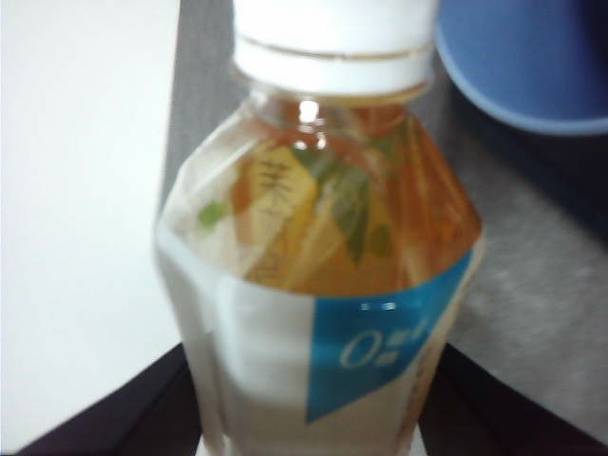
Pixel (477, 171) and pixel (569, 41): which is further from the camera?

Pixel (477, 171)

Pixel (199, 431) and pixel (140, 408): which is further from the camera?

Pixel (199, 431)

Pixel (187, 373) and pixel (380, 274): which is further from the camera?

Pixel (380, 274)

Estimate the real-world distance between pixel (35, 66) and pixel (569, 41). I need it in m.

About 0.599 m

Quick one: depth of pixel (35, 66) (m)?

About 0.550 m

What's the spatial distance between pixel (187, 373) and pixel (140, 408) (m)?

About 0.017 m

